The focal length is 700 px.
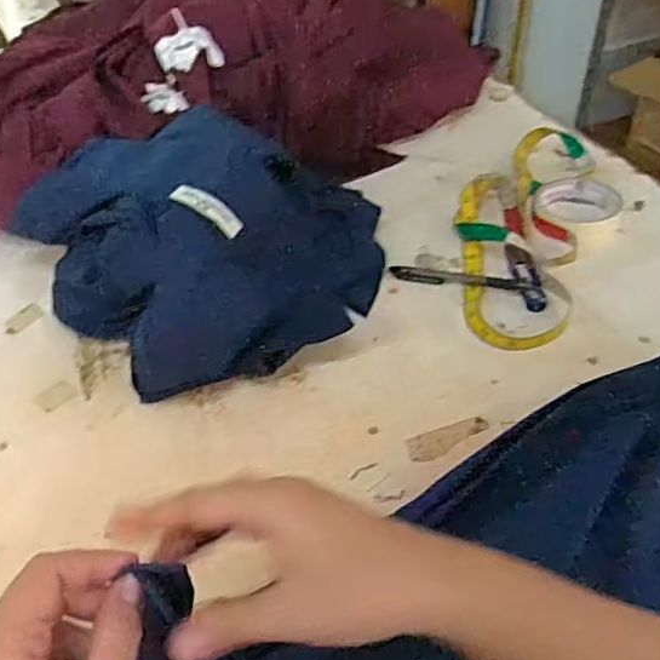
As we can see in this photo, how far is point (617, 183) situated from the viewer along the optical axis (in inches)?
29.73

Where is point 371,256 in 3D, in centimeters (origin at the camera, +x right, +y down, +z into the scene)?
(3.9, -6.9, 67.9)

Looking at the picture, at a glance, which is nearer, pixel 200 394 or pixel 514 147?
pixel 200 394

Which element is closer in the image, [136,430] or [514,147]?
[136,430]

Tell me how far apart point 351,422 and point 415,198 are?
31.0 cm

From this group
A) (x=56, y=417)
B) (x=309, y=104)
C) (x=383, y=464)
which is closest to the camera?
(x=383, y=464)

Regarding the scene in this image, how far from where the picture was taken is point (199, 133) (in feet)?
2.167

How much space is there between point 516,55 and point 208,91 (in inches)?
63.77

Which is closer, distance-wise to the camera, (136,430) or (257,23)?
(136,430)

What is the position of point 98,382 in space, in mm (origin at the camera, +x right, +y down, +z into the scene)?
(-201, 46, 598)

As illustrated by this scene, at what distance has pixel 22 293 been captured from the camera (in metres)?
0.695

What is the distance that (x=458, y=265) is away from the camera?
67.8 cm

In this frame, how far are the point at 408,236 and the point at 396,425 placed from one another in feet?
0.786

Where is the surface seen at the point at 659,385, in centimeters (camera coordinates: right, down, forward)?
(23.6, 4.1, 51.1)

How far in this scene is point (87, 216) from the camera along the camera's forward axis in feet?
2.021

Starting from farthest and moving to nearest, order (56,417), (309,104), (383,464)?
(309,104) > (56,417) > (383,464)

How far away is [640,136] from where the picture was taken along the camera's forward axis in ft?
5.985

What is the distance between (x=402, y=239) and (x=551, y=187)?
167 millimetres

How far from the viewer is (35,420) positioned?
571 millimetres

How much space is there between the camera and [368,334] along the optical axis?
62.3cm

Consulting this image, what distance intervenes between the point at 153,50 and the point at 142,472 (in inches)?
20.05

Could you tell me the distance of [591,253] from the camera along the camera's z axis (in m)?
0.692

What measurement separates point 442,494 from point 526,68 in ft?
6.315
